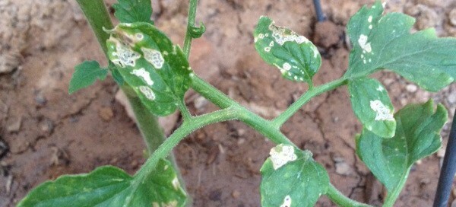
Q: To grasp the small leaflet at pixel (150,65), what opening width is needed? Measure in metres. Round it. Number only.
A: 0.02
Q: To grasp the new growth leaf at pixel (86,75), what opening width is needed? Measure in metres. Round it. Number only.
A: 0.01
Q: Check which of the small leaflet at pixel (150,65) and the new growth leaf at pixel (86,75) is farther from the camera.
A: new growth leaf
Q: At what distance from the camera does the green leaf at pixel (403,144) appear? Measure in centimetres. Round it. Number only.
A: 32
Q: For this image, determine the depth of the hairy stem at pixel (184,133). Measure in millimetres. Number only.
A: 260
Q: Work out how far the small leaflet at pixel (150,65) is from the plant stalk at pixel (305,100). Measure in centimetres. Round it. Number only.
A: 6
